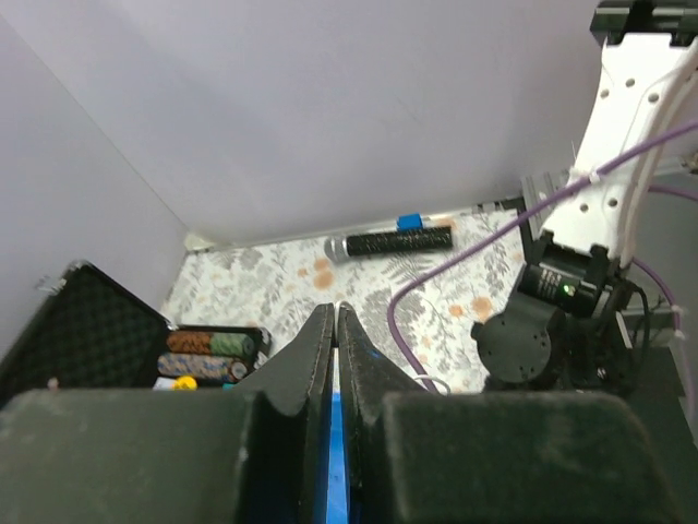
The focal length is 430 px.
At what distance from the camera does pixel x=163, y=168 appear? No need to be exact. approx. 33 inches
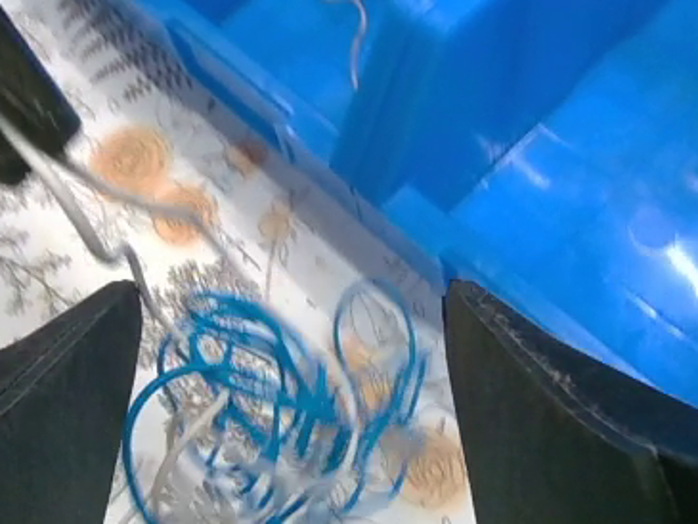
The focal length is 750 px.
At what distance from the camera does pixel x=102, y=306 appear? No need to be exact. approx. 5 inches
